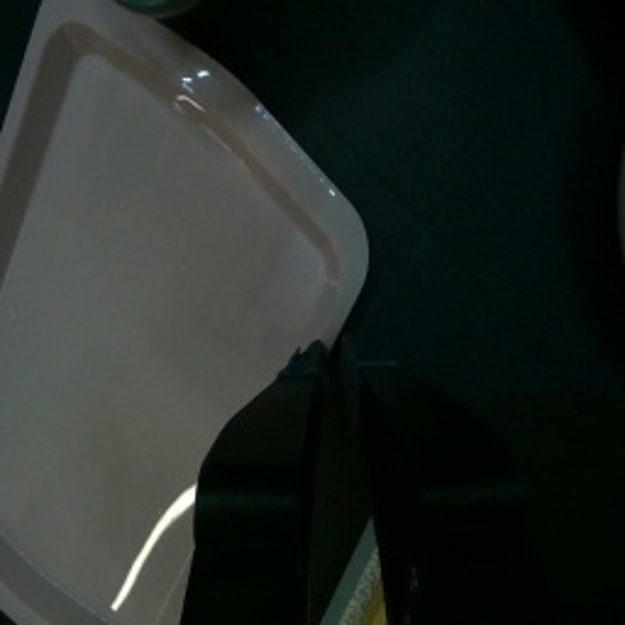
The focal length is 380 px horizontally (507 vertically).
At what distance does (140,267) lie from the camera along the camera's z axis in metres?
0.162

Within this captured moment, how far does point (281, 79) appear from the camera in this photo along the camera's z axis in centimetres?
14.5

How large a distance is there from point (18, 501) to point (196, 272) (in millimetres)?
132

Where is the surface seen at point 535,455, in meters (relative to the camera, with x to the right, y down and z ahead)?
(0.085, 0.040, 0.144)

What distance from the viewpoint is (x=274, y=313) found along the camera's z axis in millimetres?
154

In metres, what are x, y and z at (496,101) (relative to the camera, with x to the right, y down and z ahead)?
(0.065, -0.056, 0.133)

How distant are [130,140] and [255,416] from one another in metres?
0.115

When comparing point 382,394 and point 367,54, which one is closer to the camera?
point 382,394

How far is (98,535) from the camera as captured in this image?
182 mm

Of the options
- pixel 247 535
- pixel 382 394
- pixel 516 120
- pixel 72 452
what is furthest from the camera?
pixel 72 452

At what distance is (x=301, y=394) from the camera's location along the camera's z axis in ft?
0.334

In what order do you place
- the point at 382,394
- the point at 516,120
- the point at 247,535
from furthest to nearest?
the point at 516,120, the point at 382,394, the point at 247,535

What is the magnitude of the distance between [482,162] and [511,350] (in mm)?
53

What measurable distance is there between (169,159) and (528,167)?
0.445ft

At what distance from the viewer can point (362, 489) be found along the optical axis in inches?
6.22

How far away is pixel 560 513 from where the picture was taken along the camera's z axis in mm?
145

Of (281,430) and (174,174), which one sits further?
(174,174)

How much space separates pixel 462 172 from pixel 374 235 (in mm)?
35

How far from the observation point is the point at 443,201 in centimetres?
14.0

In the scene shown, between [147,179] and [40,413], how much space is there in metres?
0.101

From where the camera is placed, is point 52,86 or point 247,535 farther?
point 52,86

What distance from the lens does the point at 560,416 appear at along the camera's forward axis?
0.141 meters

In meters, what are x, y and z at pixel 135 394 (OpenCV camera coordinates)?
(-0.078, 0.027, 0.170)
